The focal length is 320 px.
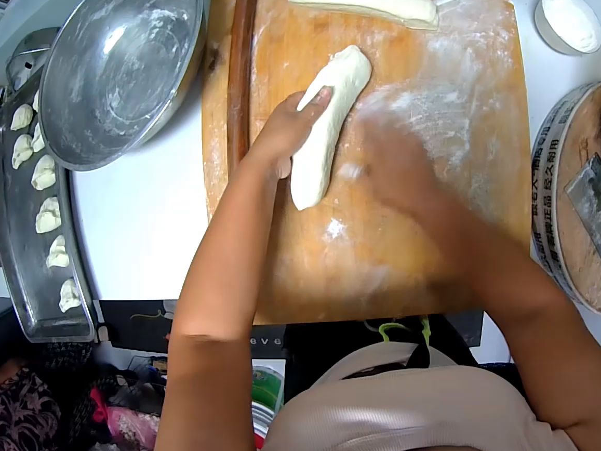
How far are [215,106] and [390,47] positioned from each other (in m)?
0.27

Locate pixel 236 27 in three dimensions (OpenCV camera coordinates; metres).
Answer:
(-0.114, -0.293, 0.411)

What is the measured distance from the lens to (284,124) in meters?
0.35

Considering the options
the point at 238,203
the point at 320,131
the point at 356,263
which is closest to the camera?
the point at 238,203

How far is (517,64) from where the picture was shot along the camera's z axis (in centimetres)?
37.2

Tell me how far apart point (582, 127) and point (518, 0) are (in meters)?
0.27

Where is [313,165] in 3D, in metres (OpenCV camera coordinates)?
(0.014, -0.072, 0.382)

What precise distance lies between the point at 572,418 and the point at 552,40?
0.54 meters

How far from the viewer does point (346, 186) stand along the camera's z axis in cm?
44.2

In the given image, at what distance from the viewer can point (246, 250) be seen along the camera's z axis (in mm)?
331

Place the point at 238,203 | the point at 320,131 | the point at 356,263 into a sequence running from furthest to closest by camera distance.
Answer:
the point at 356,263, the point at 320,131, the point at 238,203

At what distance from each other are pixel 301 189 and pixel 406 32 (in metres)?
0.28

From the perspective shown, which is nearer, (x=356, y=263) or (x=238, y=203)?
(x=238, y=203)

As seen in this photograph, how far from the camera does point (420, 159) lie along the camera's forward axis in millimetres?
388

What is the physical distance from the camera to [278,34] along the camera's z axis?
0.43 m

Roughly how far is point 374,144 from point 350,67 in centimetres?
10.9

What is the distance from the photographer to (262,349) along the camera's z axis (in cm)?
139.5

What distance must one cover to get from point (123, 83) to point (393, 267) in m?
0.58

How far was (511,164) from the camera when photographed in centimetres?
39.9

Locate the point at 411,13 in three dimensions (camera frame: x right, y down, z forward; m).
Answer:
(0.132, -0.302, 0.359)

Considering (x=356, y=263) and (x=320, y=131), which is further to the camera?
(x=356, y=263)

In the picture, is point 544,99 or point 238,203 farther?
point 544,99

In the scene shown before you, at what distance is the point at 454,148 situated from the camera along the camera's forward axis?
1.350ft
